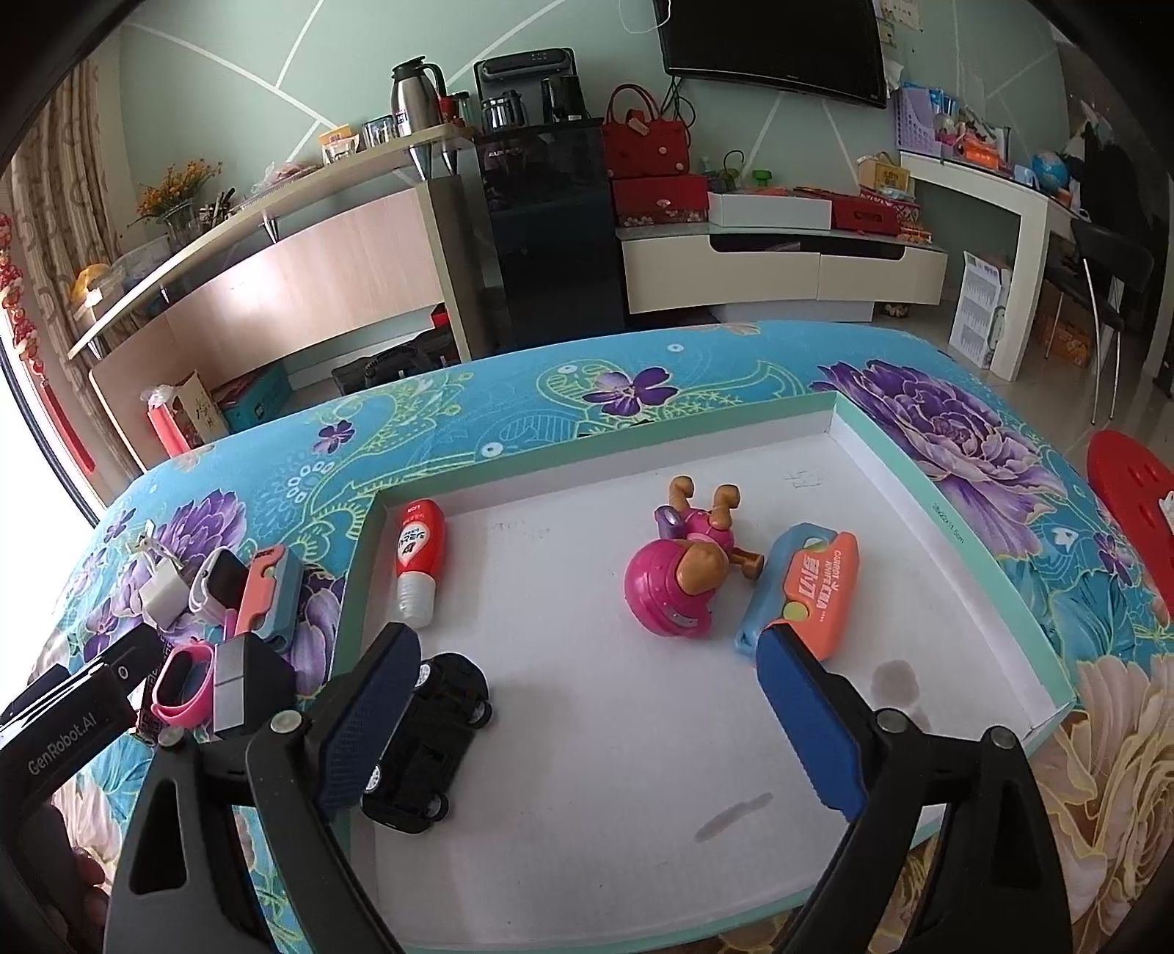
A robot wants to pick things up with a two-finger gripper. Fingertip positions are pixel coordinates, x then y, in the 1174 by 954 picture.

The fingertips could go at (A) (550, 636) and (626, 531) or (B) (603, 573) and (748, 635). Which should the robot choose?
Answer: B

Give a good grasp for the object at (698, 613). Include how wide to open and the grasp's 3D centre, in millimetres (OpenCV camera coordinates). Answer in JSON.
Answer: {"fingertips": [[599, 605], [748, 606]], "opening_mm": 62, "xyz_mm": [37, 42, 180]}

